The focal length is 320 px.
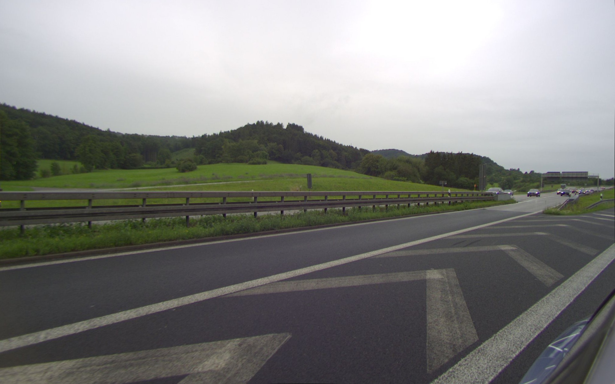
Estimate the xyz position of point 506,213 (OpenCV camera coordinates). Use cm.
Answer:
(1201, 145, 1881)

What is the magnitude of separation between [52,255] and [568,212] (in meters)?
26.4

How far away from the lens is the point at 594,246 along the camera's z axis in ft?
27.7

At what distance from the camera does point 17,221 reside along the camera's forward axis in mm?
7154

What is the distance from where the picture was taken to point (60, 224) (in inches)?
320

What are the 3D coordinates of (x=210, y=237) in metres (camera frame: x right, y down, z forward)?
(-2.70, 1.38, 9.26)

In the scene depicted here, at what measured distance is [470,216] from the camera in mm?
16574

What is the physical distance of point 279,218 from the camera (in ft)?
41.9

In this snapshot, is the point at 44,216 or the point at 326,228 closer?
the point at 44,216

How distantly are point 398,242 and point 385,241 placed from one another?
0.37m

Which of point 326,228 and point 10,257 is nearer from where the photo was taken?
point 10,257

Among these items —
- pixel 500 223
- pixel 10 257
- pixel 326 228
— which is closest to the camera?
pixel 10 257

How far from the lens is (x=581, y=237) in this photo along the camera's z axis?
10133 mm

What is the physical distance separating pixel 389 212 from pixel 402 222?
2.41 metres

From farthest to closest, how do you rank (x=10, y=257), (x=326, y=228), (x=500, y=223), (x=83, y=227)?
(x=500, y=223), (x=326, y=228), (x=83, y=227), (x=10, y=257)

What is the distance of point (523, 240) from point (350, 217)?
6.45 metres

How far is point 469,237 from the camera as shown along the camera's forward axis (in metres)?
9.58

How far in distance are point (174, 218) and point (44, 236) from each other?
3852mm

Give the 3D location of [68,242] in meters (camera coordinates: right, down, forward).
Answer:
(-5.34, 1.19, 7.22)

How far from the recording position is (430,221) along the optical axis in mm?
14111

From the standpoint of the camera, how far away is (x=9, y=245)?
257 inches

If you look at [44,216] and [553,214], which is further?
[553,214]

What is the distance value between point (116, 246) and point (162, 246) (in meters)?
1.03
